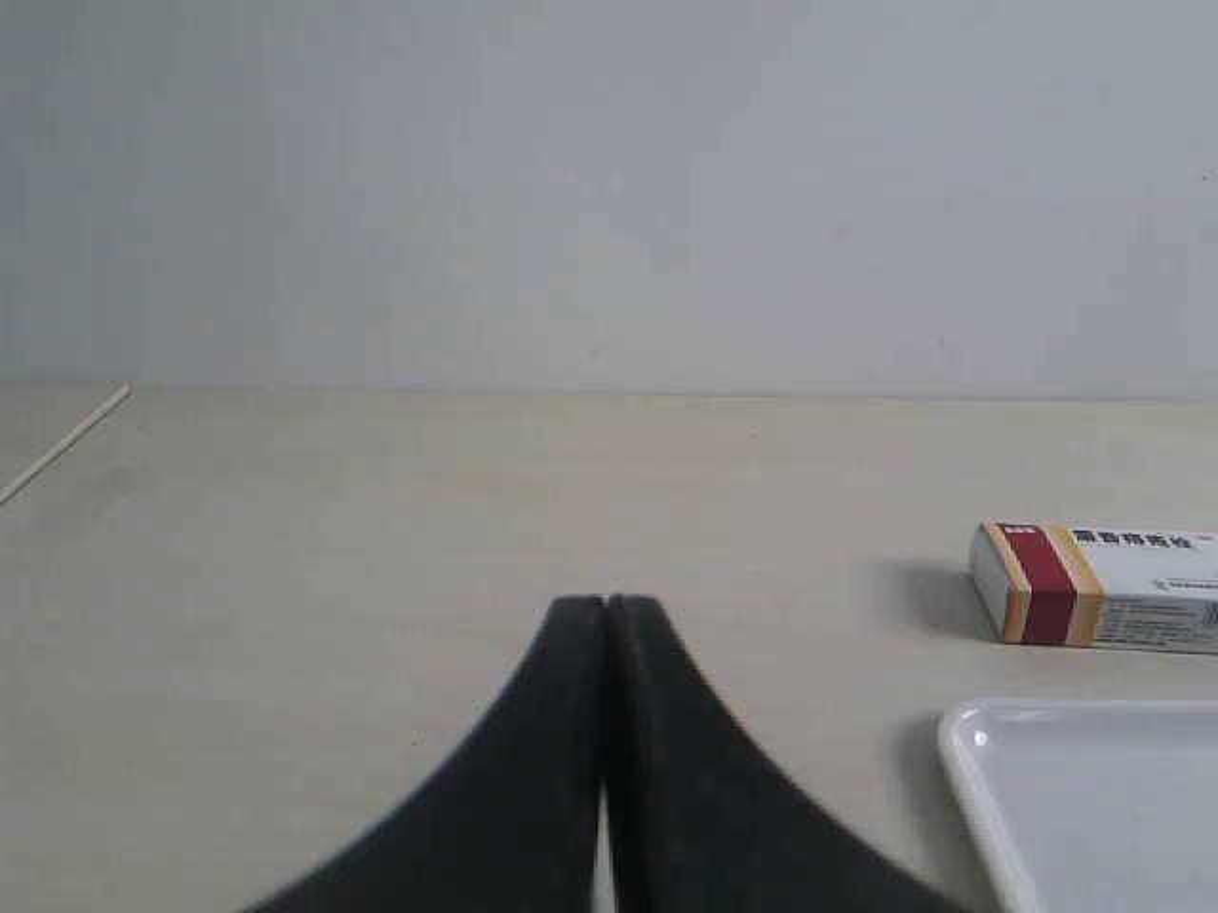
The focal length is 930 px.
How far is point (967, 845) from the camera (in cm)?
35.6
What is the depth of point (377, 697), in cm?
42.2
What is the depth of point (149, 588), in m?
0.498
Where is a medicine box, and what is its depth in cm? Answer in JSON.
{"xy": [1102, 588], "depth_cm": 44.3}
